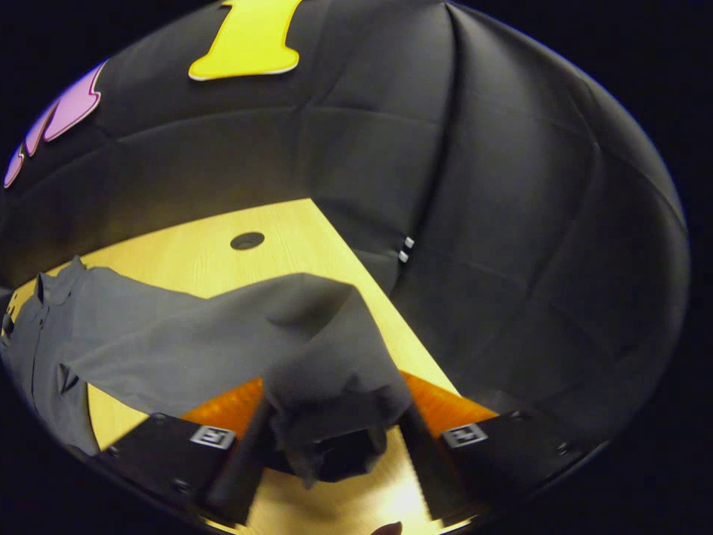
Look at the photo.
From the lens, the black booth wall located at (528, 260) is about 350 mm away.
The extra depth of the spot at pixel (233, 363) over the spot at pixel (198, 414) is 81 mm.
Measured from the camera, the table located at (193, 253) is 300 mm away.
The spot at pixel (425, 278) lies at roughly 494 mm from the camera.
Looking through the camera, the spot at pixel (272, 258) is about 299 mm away.
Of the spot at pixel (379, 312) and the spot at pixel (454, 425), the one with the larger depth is the spot at pixel (379, 312).
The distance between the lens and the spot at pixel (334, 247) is 325 mm.
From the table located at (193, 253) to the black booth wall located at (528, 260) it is 558 mm.
